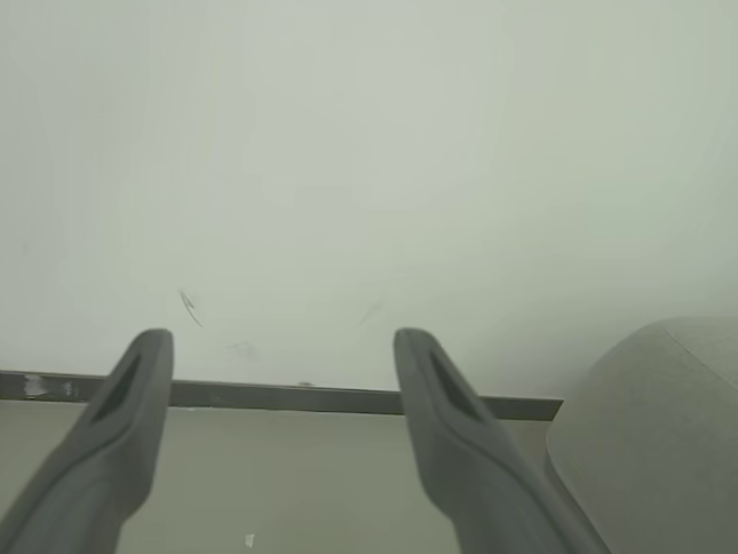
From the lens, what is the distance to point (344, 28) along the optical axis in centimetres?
61.0

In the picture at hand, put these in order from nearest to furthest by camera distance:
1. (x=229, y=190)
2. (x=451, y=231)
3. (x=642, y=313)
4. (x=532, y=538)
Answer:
1. (x=532, y=538)
2. (x=229, y=190)
3. (x=451, y=231)
4. (x=642, y=313)

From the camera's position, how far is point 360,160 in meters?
0.695

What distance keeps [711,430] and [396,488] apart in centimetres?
39.0

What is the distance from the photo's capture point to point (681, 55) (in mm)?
725

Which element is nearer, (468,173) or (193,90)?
(193,90)

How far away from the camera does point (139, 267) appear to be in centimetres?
69.0

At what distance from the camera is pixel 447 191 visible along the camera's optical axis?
749 mm

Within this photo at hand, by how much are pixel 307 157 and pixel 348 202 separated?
8.1 centimetres

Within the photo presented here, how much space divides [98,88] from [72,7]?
83mm

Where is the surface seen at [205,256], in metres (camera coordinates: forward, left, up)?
(0.707, 0.210, 0.025)

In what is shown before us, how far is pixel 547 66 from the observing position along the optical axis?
0.692 meters

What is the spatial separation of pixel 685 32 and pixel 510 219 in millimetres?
296

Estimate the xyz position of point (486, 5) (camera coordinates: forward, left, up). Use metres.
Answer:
(0.636, -0.129, 0.301)

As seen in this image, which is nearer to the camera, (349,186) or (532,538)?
(532,538)

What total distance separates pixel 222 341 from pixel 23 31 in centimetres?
45.2

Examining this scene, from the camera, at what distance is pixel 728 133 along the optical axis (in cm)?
80.2

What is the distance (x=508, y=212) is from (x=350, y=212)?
218mm

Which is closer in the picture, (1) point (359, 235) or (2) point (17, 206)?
(2) point (17, 206)

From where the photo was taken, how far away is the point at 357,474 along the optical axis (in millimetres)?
796

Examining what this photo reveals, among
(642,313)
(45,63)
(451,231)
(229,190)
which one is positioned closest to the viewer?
(45,63)

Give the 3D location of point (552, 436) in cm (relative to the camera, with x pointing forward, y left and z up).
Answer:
(78.2, -23.9, -21.1)

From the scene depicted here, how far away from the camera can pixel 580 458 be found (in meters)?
0.705
